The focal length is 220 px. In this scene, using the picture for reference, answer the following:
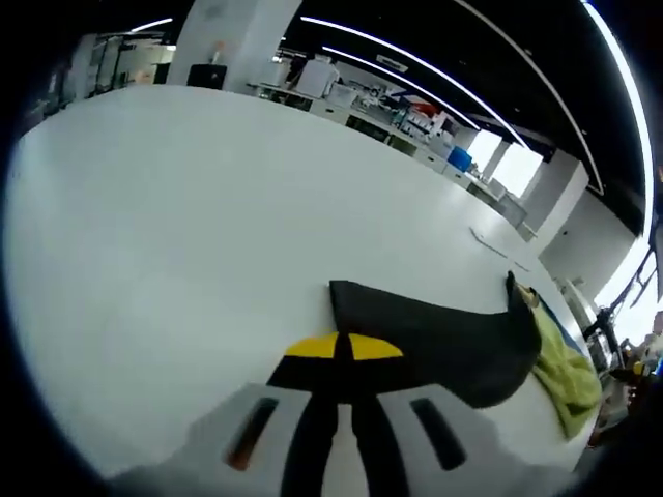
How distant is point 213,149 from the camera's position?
257mm

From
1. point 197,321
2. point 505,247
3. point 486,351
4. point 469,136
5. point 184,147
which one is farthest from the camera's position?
point 469,136

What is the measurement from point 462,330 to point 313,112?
2229mm

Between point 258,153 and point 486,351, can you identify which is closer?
point 486,351

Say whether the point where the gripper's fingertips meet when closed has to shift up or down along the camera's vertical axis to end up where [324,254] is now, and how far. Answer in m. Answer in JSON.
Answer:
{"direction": "up", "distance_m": 0.039}

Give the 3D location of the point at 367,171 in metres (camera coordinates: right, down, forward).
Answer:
(0.053, -0.143, 0.427)

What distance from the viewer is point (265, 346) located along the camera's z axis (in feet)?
0.355

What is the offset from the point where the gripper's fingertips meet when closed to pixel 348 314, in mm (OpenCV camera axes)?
(7, -3, 13)

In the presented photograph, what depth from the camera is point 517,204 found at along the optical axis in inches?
84.22

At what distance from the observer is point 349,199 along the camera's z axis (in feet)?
0.957

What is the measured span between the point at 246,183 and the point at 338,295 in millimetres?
165

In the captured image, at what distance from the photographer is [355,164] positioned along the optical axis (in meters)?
0.440

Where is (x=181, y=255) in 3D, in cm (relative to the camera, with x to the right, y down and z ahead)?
(-11.3, 1.0, 12.5)

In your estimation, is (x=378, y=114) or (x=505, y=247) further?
(x=378, y=114)

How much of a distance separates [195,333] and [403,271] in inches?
7.51

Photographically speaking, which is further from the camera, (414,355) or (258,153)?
(258,153)

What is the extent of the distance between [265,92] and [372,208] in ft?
9.257

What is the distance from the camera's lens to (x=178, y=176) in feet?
0.603

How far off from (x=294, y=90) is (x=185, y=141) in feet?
6.960

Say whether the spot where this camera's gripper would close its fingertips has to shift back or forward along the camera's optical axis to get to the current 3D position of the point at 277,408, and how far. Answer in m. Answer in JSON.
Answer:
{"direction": "back", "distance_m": 0.073}

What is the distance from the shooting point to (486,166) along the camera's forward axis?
5.200 m

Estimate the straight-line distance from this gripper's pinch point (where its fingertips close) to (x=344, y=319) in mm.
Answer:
11

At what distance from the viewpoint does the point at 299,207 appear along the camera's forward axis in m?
0.229

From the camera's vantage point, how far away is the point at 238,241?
158mm

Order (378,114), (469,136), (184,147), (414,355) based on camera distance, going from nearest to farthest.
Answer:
1. (414,355)
2. (184,147)
3. (378,114)
4. (469,136)

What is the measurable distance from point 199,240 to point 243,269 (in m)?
0.045

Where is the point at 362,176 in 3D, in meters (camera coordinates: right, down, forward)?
(0.038, -0.120, 0.391)
